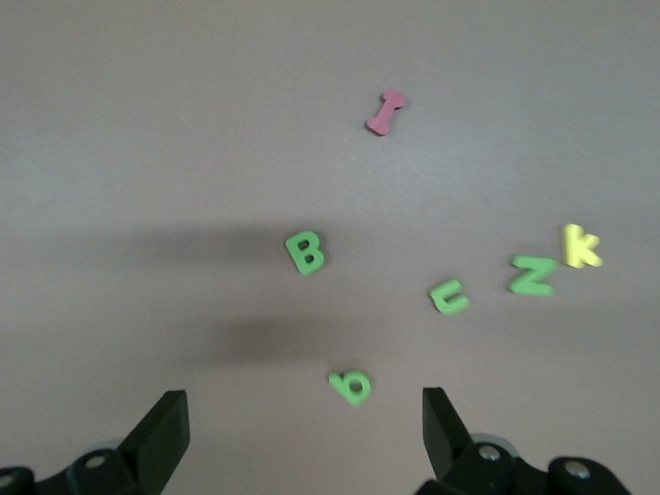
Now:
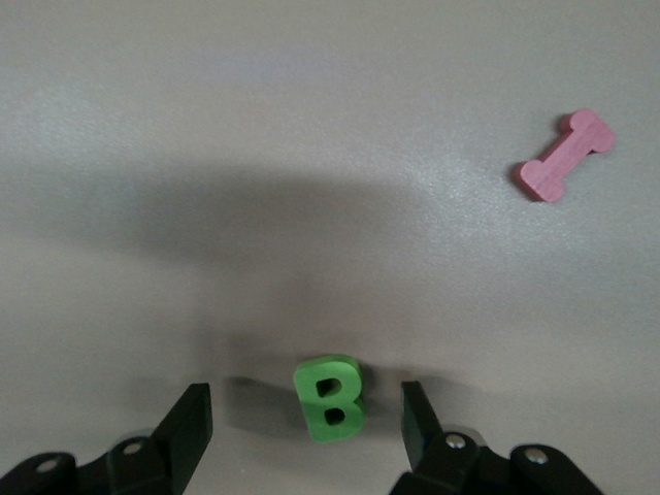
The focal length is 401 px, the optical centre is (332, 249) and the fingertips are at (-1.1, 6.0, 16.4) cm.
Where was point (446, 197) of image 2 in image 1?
[339, 143]
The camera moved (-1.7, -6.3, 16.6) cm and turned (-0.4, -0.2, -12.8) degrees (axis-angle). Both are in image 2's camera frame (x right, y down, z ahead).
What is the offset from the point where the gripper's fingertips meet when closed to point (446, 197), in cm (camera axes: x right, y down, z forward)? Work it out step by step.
Match in image 1: (339, 143)
Lens distortion: small
With the camera's turn undone = (339, 143) rotated by (0.4, 0.2, 12.8) degrees = (364, 144)
Shift in x = 364 - 446 = -82 px
Pixels from centre = 364 - 332 = 32 px
Depth = (focal length * move right - pixels from centre * move ahead) / shift = (401 * (-1.7) - 32 * 16.6) / (-82) = (-681.7 - 531.2) / (-82) = -1212.9 / (-82) = 14.8 cm
Right of the camera = (x - centre x) * depth / focal length = (446 - 332) * 14.8 / 401 = 4.2 cm
Down from the camera = (y - centre y) * depth / focal length = (197 - 249) * 14.8 / 401 = -1.9 cm
Offset = (right, down, depth) - fingertips = (4.2, -1.9, 14.8) - (-1.1, 6.0, 16.4) = (5.3, -7.9, -1.6) cm
Would closing now pinch that exact spot? no
